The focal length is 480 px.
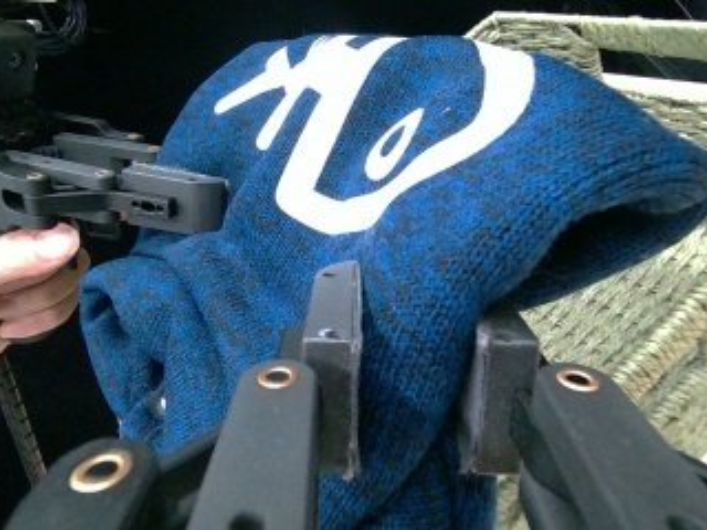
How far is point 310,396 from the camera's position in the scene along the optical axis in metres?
0.063

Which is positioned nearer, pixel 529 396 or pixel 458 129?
pixel 529 396

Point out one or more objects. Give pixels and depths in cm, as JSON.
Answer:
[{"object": "garment", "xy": [414, 155], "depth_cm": 10.2}]

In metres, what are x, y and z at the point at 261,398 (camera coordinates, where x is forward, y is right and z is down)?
(0.062, -0.012, 0.017)

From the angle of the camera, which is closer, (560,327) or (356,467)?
(356,467)

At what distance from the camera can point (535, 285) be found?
0.313 feet

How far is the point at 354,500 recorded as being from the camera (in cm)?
8.3

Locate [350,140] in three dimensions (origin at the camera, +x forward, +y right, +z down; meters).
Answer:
(0.134, -0.001, -0.035)

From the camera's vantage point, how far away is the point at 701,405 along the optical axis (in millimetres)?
200

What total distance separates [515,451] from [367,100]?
0.096 metres

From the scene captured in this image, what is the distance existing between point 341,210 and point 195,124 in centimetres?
11.9

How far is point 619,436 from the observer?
0.056 metres

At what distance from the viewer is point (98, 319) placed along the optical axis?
17.6 cm

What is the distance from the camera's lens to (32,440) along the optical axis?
0.501 metres

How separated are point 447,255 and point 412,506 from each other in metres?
0.047

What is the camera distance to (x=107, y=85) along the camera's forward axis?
30.16 inches

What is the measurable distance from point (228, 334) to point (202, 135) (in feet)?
0.357

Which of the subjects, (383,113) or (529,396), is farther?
(383,113)
